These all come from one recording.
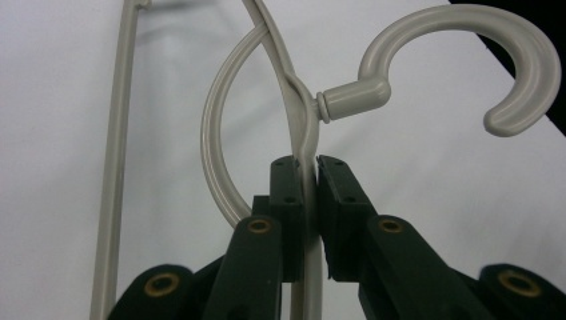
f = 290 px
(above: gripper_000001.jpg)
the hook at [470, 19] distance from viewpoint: 0.10 metres
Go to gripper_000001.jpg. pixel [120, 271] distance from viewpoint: 0.16 metres
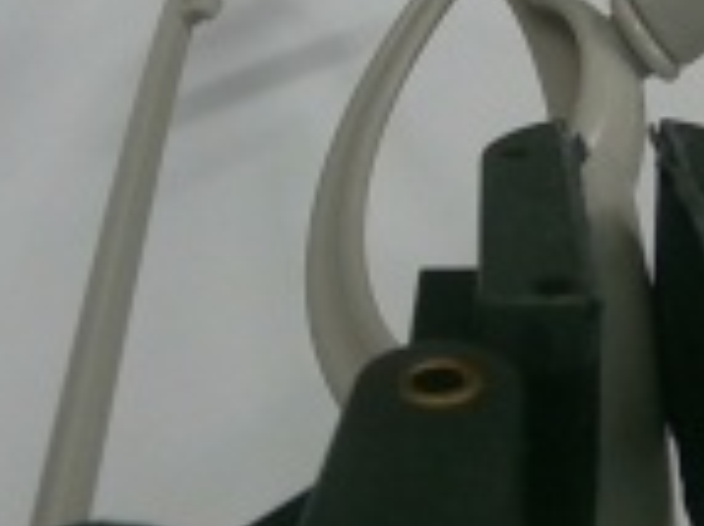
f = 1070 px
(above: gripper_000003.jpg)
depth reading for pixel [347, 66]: 0.35 metres
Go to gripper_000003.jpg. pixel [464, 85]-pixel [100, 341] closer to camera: pixel [100, 341]
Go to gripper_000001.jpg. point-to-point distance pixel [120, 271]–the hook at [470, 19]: 0.20 metres
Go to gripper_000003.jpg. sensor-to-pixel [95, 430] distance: 0.28 metres
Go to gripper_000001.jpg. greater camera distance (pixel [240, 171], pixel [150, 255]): pixel [240, 171]
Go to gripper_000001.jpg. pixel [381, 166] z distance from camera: 0.25 metres
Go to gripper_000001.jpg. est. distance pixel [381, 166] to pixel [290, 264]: 0.20 metres
